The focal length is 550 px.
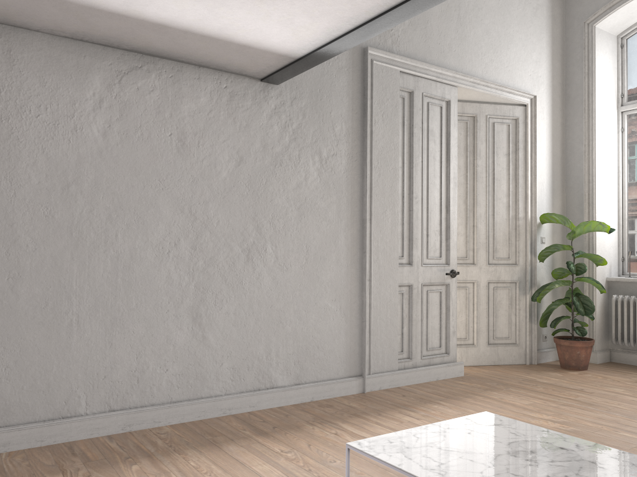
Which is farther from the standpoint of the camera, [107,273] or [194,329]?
[194,329]

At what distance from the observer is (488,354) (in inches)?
230

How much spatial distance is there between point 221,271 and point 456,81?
3.04 meters

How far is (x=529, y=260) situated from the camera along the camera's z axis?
5950 millimetres

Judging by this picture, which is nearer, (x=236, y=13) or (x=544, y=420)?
(x=236, y=13)

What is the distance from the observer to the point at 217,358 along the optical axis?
3911mm

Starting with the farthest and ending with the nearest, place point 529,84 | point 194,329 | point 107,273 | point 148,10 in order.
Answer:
point 529,84, point 194,329, point 107,273, point 148,10

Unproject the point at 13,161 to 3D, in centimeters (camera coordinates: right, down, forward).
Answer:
(-178, -48, 321)

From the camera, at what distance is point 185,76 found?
3.81 meters

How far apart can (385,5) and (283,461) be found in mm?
2523

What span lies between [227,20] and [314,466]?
8.25 ft

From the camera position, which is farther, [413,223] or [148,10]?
[413,223]

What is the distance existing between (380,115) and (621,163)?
330cm

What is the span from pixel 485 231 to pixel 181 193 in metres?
3.44

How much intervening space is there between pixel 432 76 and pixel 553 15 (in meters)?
2.23

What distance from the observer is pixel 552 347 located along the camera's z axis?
6.19m

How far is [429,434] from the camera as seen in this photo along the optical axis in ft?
7.55

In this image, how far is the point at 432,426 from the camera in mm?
2412

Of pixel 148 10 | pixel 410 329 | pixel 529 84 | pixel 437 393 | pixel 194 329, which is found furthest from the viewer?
pixel 529 84

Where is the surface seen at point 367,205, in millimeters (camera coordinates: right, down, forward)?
(422, -319, 4704)

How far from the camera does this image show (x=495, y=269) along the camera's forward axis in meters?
5.89

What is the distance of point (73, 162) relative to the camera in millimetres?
3396

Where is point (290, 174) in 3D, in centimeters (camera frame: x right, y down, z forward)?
(-22, -54, 428)
